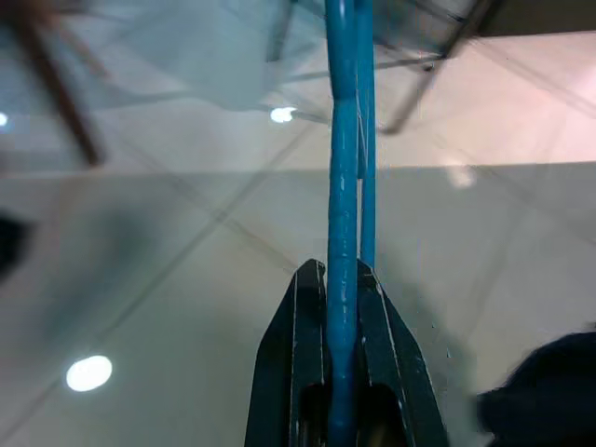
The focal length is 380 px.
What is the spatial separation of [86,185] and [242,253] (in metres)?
0.38

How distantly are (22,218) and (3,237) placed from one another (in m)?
0.05

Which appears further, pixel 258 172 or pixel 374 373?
pixel 258 172

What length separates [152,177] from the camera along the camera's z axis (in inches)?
33.66

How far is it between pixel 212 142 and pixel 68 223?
0.36 metres

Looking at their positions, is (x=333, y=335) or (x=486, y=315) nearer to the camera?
(x=333, y=335)

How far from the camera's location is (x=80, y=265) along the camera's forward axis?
2.623 feet

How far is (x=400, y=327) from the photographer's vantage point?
2.94 inches

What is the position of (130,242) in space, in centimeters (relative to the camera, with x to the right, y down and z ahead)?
(-36.5, 4.8, 81.0)

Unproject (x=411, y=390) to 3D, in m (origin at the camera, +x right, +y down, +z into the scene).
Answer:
(0.019, 0.029, 0.064)

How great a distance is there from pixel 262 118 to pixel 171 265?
0.43 metres

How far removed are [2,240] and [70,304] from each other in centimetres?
20.3

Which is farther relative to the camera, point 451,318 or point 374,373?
point 451,318

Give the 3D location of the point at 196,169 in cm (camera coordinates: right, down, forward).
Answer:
(-24.0, -11.9, 87.5)

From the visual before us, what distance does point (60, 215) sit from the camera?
81.7cm

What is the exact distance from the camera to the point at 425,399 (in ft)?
0.21

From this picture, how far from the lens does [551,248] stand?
89.7 centimetres

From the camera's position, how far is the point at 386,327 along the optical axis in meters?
0.07

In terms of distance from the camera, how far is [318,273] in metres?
0.09

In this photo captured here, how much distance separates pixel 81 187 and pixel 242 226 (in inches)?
14.45

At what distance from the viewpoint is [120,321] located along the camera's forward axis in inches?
30.00
